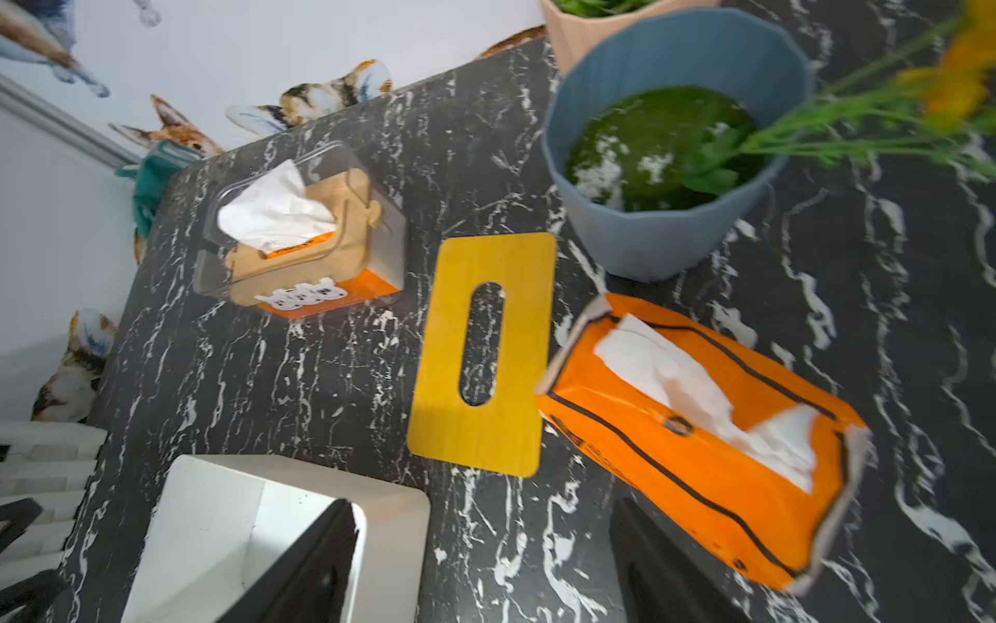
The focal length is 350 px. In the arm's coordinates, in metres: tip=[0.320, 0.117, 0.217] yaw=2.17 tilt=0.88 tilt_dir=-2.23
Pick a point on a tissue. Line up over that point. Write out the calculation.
Tissue: at (271, 217)
Going straight down, the gripper lands at: (577, 478)
Offset right in the image ≈ -0.240 m
Offset up in the image ≈ 0.204 m
Image right, in the arm's axes = (cos(yaw), sin(yaw)) = (cos(2.17), sin(2.17)) = (-0.564, 0.826)
Image up, in the arm's axes = (-sin(yaw), cos(yaw)) = (-0.826, -0.564)
Move = offset right × image right + offset up × image up = -0.240 × (-0.564, 0.826) + 0.204 × (-0.826, -0.564) = (-0.033, -0.313) m
Goal = tip + move = (0.320, 0.117) + (-0.033, -0.313) = (0.287, -0.196) m
Distance to move = √((-0.033)² + (-0.313)²) = 0.315 m
Lined up to begin with (within 0.02 m)? 0.315 ≥ 0.02, so no
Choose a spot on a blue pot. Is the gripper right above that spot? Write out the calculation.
Blue pot: at (721, 50)
Going straight down, the gripper lands at: (577, 478)
Offset right in the image ≈ 0.123 m
Offset up in the image ≈ 0.238 m
Image right, in the arm's axes = (cos(yaw), sin(yaw)) = (cos(2.17), sin(2.17)) = (-0.564, 0.826)
Image up, in the arm's axes = (-sin(yaw), cos(yaw)) = (-0.826, -0.564)
Move = offset right × image right + offset up × image up = 0.123 × (-0.564, 0.826) + 0.238 × (-0.826, -0.564) = (-0.266, -0.033) m
Goal = tip + move = (0.320, 0.117) + (-0.266, -0.033) = (0.054, 0.084) m
Distance to move = √((-0.266)² + (-0.033)²) = 0.268 m
Lined up (within 0.02 m)? 0.268 ≥ 0.02, so no
